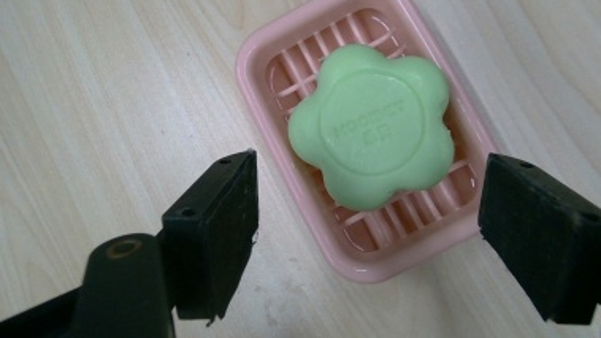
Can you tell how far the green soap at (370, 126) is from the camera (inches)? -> 4.9 inches
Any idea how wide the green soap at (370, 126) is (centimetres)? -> 5.8 centimetres
